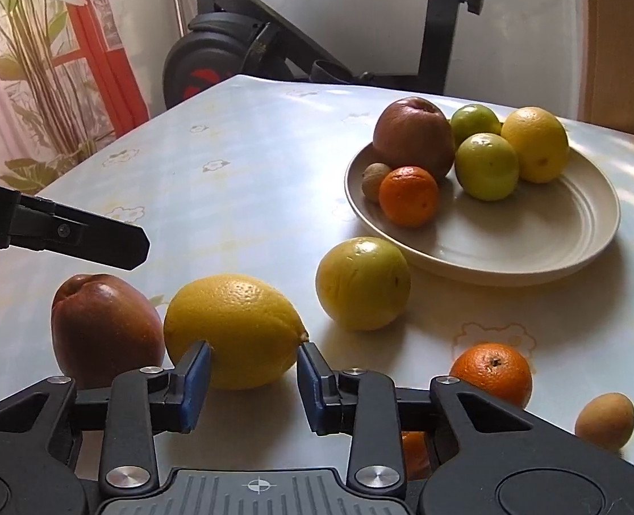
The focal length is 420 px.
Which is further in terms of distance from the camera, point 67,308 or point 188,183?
point 188,183

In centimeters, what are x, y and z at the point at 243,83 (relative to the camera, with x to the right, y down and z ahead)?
(-10.6, -26.9, 60.8)

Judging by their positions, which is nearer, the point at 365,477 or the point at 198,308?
the point at 365,477

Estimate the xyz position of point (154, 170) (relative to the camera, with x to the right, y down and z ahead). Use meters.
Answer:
(-0.163, -0.089, 0.402)

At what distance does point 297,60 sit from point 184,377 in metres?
0.943

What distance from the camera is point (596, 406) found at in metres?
0.142

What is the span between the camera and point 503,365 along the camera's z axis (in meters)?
0.156

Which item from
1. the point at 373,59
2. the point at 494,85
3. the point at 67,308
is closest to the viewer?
the point at 67,308

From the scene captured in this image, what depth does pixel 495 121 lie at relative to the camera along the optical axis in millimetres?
302

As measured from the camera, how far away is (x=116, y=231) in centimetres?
15.2

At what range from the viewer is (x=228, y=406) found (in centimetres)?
19.1

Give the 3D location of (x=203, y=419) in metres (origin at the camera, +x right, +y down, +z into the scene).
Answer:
(-0.052, 0.077, 0.186)

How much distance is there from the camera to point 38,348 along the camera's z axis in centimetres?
23.1

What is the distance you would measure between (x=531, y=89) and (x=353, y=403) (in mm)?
1095

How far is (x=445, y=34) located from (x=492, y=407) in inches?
31.89

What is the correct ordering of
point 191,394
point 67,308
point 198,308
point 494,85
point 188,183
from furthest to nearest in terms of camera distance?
point 494,85, point 188,183, point 67,308, point 198,308, point 191,394

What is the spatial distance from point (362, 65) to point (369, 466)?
122.4cm

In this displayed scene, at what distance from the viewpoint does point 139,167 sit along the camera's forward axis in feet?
1.357

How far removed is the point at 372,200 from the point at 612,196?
17.1 cm

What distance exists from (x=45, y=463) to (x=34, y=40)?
0.843m

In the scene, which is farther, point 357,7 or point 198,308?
point 357,7

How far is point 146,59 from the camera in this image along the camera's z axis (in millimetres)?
1153

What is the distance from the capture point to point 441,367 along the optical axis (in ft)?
0.641
